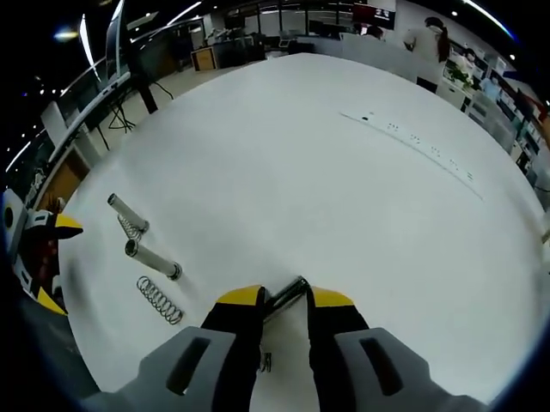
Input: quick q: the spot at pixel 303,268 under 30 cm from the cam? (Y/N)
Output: Y
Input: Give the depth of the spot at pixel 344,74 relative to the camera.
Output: approx. 41.7 cm
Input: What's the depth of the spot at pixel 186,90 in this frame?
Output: approx. 252.5 cm
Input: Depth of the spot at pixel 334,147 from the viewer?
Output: approx. 21.1 cm
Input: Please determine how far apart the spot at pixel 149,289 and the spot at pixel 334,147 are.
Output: approx. 25.7 cm
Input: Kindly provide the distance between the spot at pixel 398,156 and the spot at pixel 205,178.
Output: approx. 24.6 cm
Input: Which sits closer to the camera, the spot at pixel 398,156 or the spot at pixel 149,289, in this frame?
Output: the spot at pixel 149,289
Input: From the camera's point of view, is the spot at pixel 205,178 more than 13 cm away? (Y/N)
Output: Y
